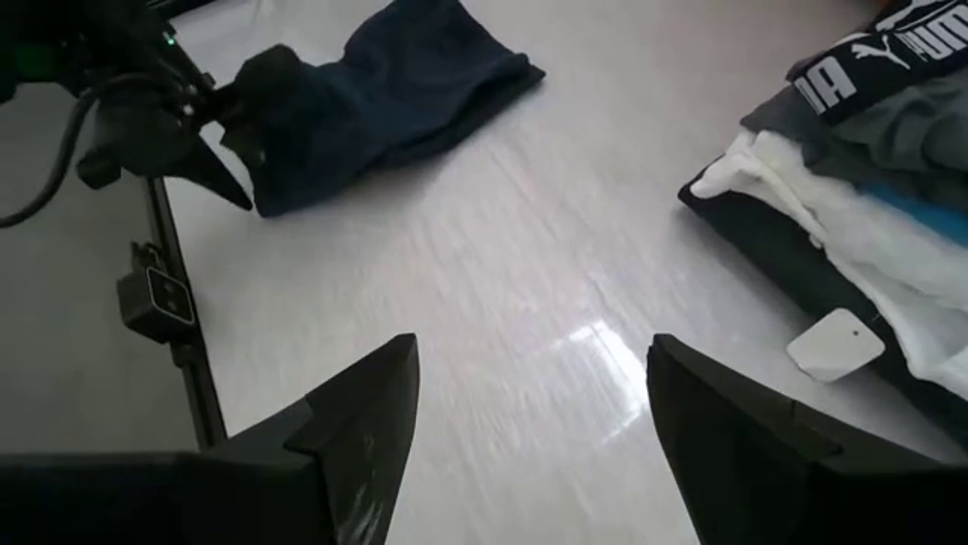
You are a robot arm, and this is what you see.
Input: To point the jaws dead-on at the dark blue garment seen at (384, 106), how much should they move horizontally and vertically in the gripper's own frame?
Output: 114 millimetres left and 42 millimetres up should do it.
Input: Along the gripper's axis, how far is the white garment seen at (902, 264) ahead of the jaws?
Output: 160 millimetres more.
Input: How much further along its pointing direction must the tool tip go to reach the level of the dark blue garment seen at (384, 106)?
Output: 413 millimetres along the approach axis.
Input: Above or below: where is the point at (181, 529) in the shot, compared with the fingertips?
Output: The point at (181, 529) appears below the fingertips in the shot.
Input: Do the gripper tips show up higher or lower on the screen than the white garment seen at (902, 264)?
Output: In the picture, the gripper tips appear lower than the white garment seen at (902, 264).
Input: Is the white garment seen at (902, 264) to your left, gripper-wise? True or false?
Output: false
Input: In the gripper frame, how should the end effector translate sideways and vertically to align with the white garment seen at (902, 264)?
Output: To line the gripper up with the white garment seen at (902, 264) in its own frame, it should move 220 millimetres right and 34 millimetres down.
